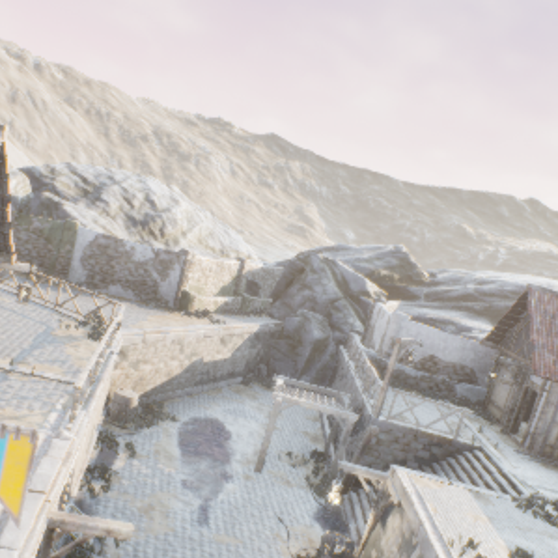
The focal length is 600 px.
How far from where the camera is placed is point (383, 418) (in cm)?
2116

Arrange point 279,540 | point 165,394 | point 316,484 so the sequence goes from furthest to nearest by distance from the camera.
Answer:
point 165,394
point 316,484
point 279,540

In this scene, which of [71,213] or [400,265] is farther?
[400,265]

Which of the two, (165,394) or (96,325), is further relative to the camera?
(165,394)

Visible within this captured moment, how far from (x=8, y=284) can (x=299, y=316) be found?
55.1 feet

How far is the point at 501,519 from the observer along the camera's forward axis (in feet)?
48.5

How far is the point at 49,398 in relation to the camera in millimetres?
14660

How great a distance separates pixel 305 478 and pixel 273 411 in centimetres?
308

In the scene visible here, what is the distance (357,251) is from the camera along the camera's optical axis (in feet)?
153

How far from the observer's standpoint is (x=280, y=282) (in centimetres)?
4017

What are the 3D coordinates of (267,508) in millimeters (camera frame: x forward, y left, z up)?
(18986, 374, -7624)

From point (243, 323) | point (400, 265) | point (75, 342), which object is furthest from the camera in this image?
point (400, 265)

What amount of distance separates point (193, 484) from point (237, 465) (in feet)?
9.30

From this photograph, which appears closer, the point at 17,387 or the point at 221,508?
the point at 17,387

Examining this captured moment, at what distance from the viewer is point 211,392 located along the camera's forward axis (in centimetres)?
2998

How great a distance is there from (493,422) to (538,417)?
2959mm

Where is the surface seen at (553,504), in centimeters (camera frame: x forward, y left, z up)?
(1660, -780, -651)

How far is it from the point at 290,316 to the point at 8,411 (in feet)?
79.9

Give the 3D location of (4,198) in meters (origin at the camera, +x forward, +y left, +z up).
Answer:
(13.56, 6.19, 1.73)

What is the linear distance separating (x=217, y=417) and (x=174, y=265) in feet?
29.2

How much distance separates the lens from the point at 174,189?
4895 centimetres

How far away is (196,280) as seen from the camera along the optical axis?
108 ft

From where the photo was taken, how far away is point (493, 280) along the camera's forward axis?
43.3 metres
